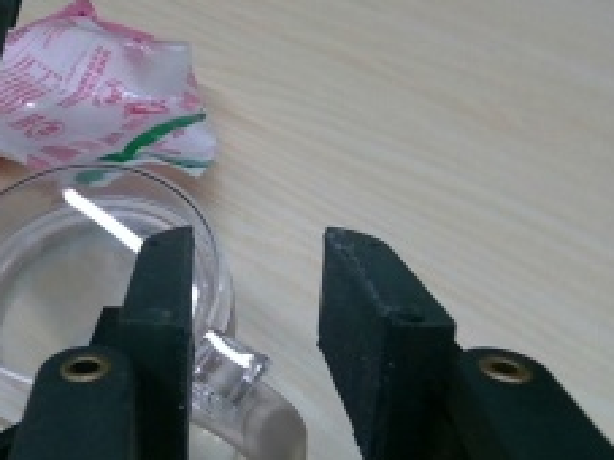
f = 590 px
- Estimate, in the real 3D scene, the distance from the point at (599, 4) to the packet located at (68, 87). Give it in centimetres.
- Around 37.2 cm
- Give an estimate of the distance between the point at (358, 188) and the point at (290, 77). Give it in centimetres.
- Around 10.5 cm
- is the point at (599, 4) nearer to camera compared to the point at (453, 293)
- No
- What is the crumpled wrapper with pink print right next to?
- a clear, round transparent vessel
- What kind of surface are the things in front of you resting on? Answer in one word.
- Table
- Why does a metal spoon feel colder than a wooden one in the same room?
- Metal conducts heat away from your hand faster than wood does.
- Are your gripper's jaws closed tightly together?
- No, there is an open gap between the jaws.
